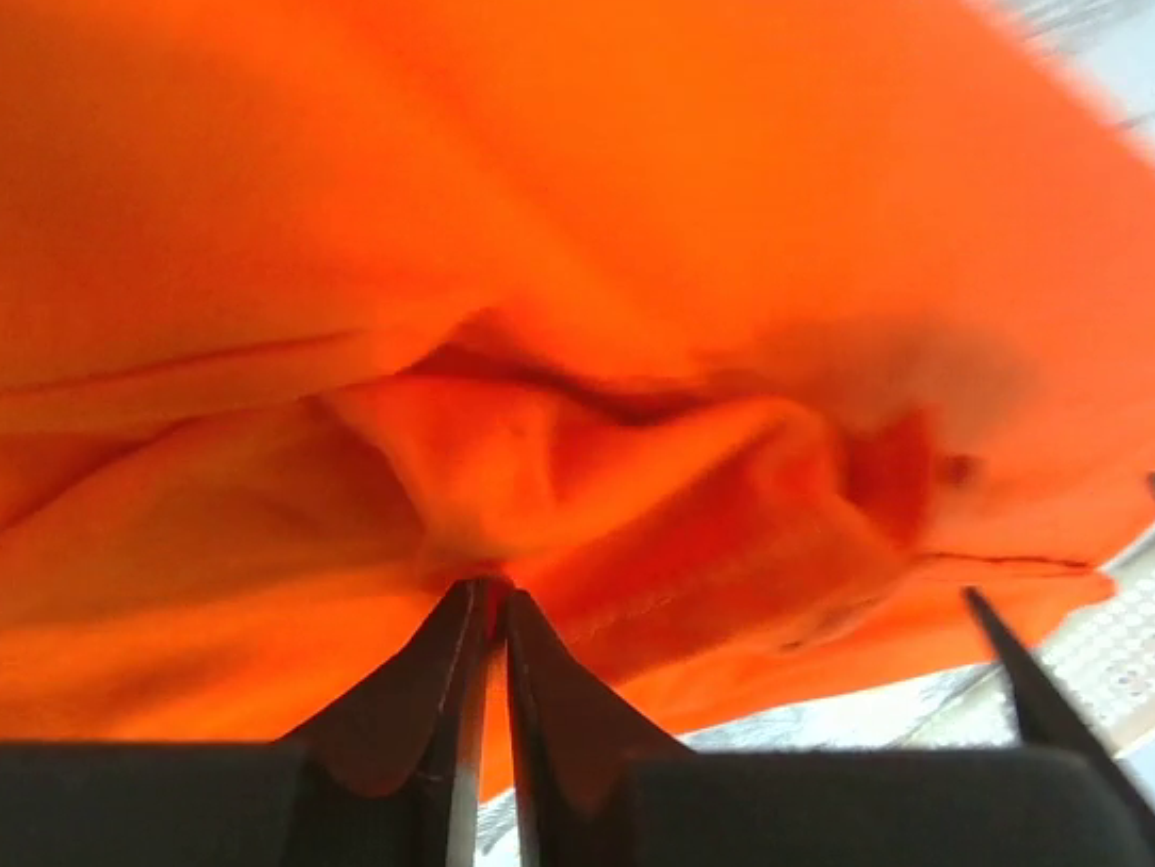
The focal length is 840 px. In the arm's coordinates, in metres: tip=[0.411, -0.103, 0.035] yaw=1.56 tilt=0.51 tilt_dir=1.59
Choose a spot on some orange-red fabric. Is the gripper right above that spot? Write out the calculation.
Orange-red fabric: pixel (749, 318)
Spot straight below the gripper: (489, 602)
Gap right in the picture: about 0.062 m
Gap up in the picture: about 0.031 m
Picture right, in the arm's axes = (cos(yaw), sin(yaw)) = (cos(1.56), sin(1.56)) = (0.011, 1.000)
Picture up, in the arm's axes = (-sin(yaw), cos(yaw)) = (-1.000, 0.011)
Move = gap right * picture right + gap up * picture up = 0.062 * (0.011, 1.000) + 0.031 * (-1.000, 0.011) = (-0.030, 0.062) m
Target = tip + move = (0.411, -0.103) + (-0.030, 0.062) = (0.381, -0.041) m
Length of the move = sqrt((-0.030)^2 + 0.062^2) = 0.069 m
Lined up (within 0.02 m)? 0.069 >= 0.02, so no
